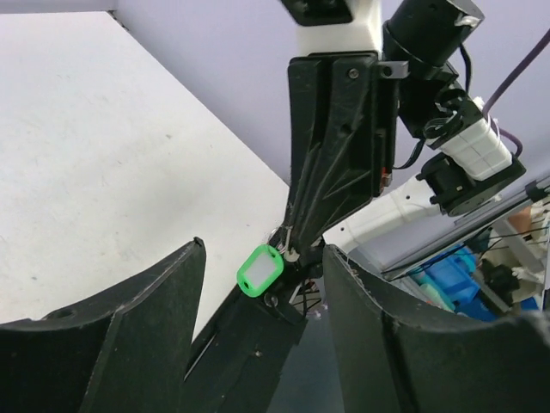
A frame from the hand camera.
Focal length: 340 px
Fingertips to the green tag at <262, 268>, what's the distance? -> Around 6 cm, I'd say.
